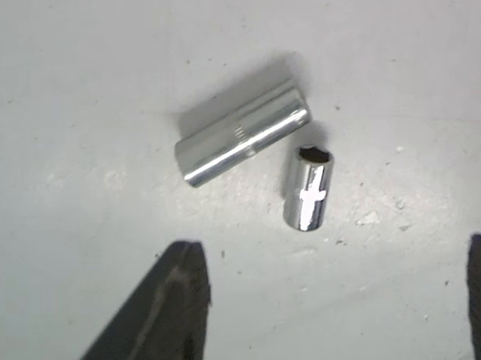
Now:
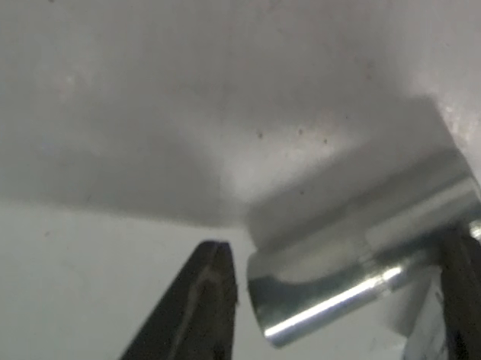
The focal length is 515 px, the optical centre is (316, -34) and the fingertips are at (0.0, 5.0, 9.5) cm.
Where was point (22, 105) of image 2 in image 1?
[64, 46]
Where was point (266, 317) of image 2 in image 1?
[186, 170]
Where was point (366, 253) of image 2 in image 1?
[240, 132]
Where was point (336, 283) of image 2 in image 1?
[225, 149]
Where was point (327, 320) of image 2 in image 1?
[221, 170]
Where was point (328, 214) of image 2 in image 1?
[221, 115]
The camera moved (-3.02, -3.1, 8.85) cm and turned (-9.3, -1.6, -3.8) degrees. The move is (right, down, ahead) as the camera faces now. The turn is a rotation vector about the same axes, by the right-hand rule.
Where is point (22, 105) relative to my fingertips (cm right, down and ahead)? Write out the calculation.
In image 1: (64, 46)
Lens distortion: small
With the camera's turn undone = (64, 46) rotated by (9.3, 1.6, 3.8) degrees = (82, -55)
Shift in y = -55 - 105 = -160 px
Pixels from centre = -55 - (-34) = -21 px
Depth = (focal length * move down - pixels from centre * move ahead) / shift = (515 * (-3.1) - (-21) * 8.85) / (-160) = (-1596.5 - (-185.85)) / (-160) = -1410.65 / (-160) = 8.8 cm
Right of the camera ≈ -5.1 cm
Down from the camera ≈ 2.2 cm
Offset = (right, down, depth) - fingertips = (-5.1, 2.2, 8.8) - (0.0, 5.0, 9.5) = (-5.1, -2.8, -0.7) cm
Between the fingers? no
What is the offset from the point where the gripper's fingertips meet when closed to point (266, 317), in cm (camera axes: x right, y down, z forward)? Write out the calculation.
In image 1: (186, 170)
Lens distortion: small
With the camera's turn undone = (186, 170) rotated by (9.3, 1.6, 3.8) degrees = (197, 69)
Shift in y = 69 - 317 = -248 px
Pixels from centre = 69 - (-34) = 103 px
Depth = (focal length * move down - pixels from centre * move ahead) / shift = (515 * (-3.1) - 103 * 8.85) / (-248) = (-1596.5 - 911.55) / (-248) = -2508.05 / (-248) = 10.1 cm
Right of the camera ≈ -1.0 cm
Down from the camera ≈ 6.5 cm
Offset = (right, down, depth) - fingertips = (-1.0, 6.5, 10.1) - (0.0, 5.0, 9.5) = (-1.0, 1.5, 0.6) cm
Between the fingers? maybe
